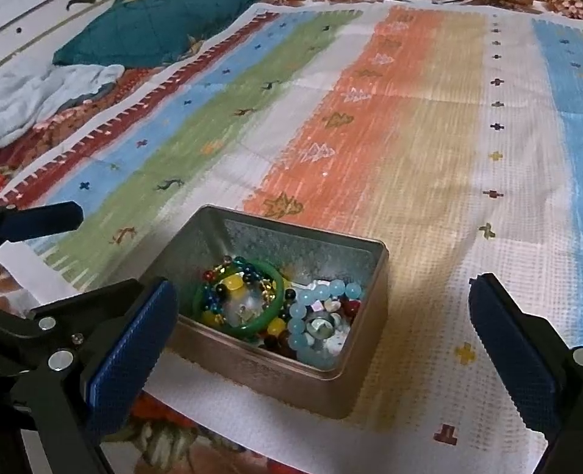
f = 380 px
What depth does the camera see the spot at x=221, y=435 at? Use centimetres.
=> 22.1 centimetres
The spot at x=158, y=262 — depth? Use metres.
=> 0.244 metres
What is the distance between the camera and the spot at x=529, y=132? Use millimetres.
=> 352 millimetres
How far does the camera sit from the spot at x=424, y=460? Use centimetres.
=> 17.3 centimetres
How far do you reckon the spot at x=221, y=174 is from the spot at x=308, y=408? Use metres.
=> 0.276 metres
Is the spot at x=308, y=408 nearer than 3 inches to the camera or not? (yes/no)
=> no
